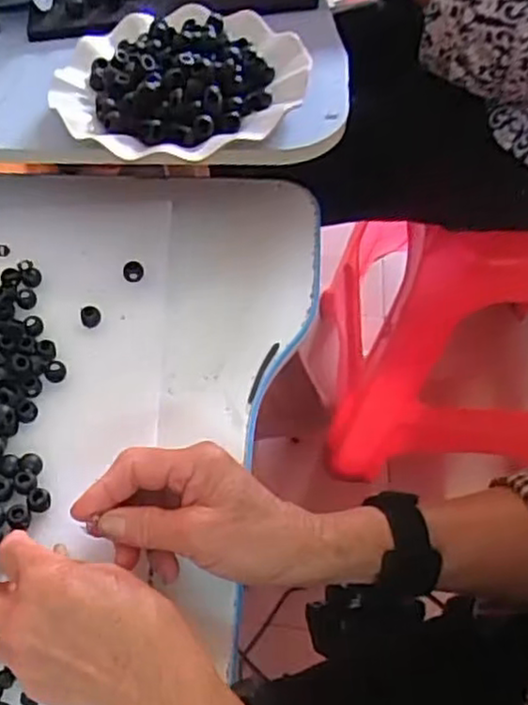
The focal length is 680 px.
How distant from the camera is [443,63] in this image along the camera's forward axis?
0.670 meters

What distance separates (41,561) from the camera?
313mm

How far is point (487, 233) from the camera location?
32.53 inches

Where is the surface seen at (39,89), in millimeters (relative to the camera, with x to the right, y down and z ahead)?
(-188, -212, 563)

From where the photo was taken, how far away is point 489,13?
2.014 ft

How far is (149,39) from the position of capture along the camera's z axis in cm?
56.1

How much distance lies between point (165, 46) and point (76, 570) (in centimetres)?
41.2

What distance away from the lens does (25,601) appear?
11.71 inches

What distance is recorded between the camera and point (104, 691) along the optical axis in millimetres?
293

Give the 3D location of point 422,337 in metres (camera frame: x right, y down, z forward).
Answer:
(0.185, -0.009, 0.912)

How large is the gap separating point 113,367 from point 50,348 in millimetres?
49

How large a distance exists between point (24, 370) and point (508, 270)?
587 mm

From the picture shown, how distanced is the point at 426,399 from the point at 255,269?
0.545 m

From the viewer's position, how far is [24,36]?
620mm

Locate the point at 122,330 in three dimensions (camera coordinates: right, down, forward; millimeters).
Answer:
(-109, -14, 501)

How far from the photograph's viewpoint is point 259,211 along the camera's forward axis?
0.595 metres
